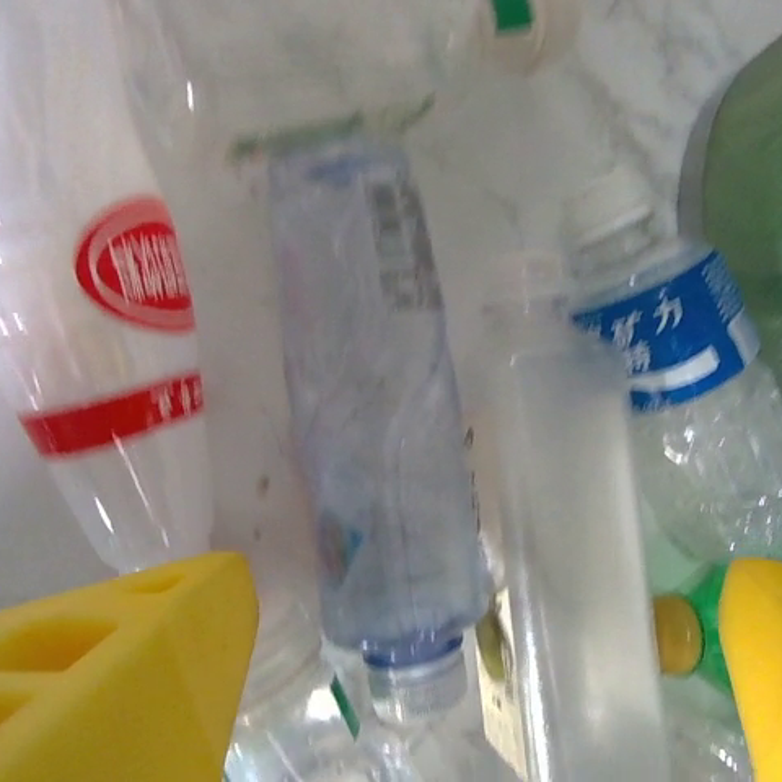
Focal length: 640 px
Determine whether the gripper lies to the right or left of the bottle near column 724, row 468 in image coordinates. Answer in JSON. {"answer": "left"}
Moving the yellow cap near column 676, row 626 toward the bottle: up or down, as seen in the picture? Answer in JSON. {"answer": "up"}
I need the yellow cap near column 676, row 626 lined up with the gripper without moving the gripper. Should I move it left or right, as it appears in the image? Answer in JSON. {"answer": "left"}
